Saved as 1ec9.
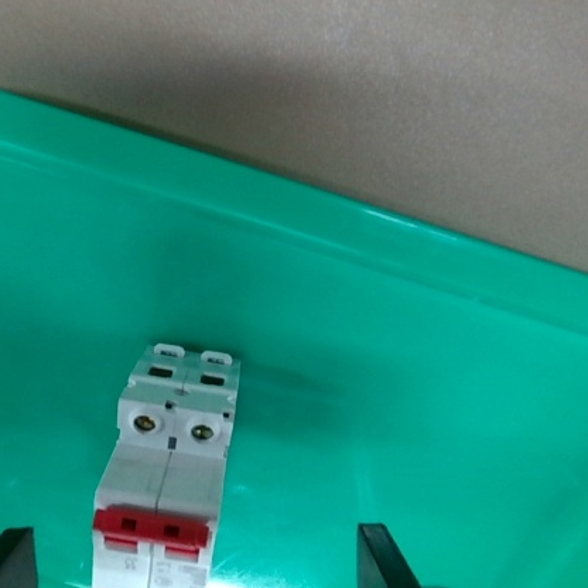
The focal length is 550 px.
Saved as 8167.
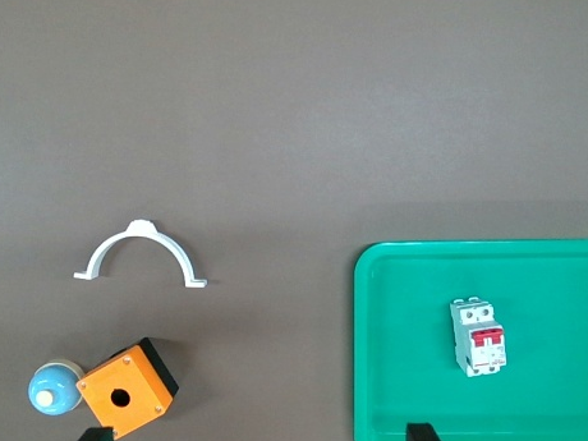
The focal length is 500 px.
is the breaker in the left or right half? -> right
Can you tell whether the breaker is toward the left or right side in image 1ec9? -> left
